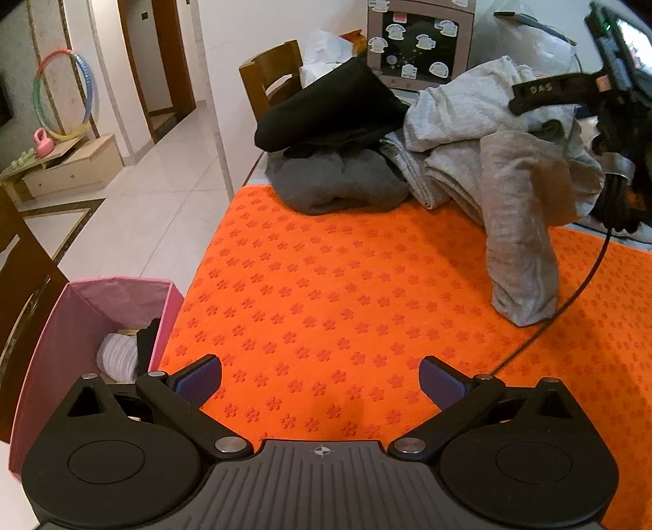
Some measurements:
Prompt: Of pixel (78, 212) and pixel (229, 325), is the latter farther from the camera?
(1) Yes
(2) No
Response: 2

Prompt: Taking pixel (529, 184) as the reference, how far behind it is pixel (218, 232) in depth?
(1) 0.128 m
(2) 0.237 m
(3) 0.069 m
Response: 1

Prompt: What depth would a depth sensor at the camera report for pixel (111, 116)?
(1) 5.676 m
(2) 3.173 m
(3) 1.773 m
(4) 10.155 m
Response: 3

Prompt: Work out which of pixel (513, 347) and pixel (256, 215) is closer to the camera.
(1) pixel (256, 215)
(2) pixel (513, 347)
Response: 2

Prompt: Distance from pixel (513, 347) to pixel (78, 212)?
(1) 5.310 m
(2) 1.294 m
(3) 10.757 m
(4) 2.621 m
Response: 4

